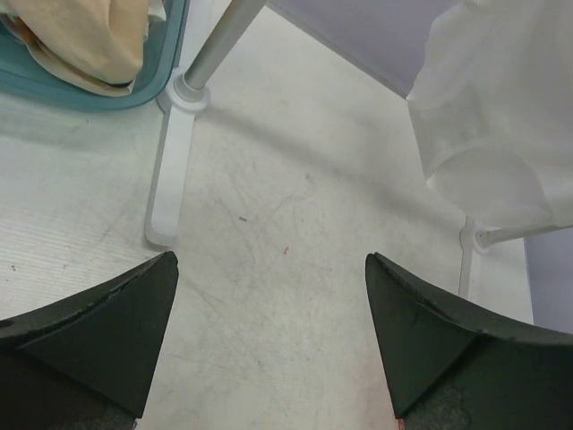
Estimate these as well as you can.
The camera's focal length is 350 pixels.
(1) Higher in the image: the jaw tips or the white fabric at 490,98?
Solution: the white fabric at 490,98
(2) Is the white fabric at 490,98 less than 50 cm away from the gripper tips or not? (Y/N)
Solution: Y
